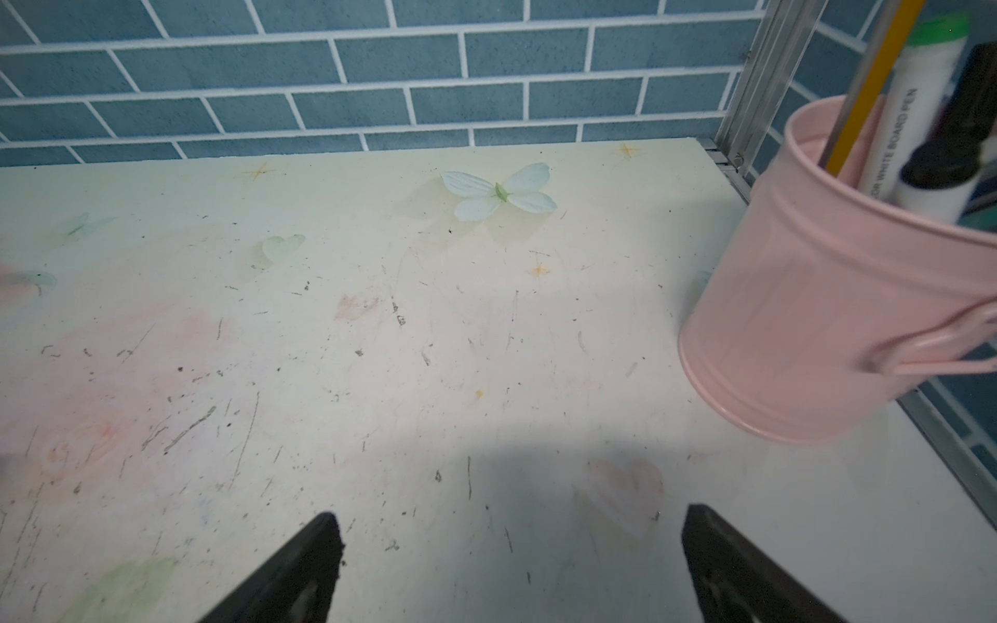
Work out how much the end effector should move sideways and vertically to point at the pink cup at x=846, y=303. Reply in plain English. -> To line the gripper up with the pink cup at x=846, y=303, it should move 11.6 cm right and 4.0 cm up.
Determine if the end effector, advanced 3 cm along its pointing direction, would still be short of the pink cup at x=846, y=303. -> yes
